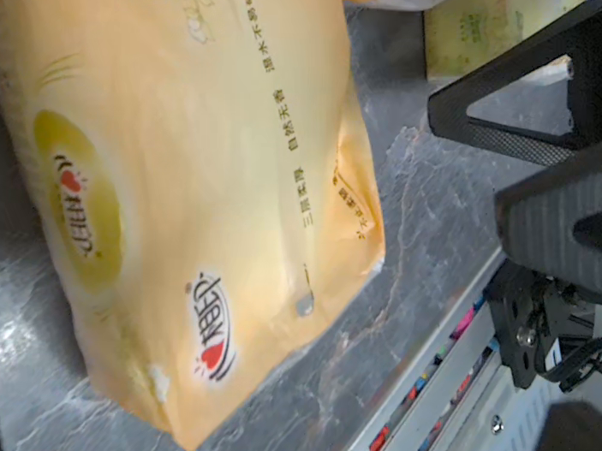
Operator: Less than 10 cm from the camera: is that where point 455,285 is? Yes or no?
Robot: No.
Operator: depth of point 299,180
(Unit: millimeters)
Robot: Around 160 mm.
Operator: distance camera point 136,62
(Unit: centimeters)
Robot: Around 11.5 cm.
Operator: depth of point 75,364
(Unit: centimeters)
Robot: Around 17.0 cm.
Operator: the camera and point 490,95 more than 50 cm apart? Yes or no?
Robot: No.
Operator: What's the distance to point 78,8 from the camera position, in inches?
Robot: Around 4.1 in.
